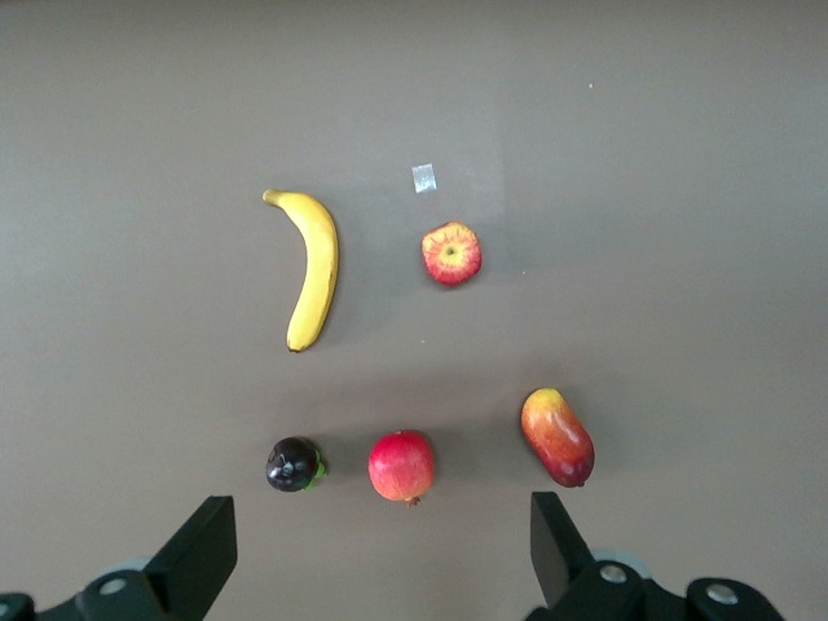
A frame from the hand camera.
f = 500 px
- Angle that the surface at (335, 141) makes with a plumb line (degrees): 90
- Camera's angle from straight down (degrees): 6
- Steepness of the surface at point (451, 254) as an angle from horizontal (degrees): 6
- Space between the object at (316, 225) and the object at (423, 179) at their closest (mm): 101
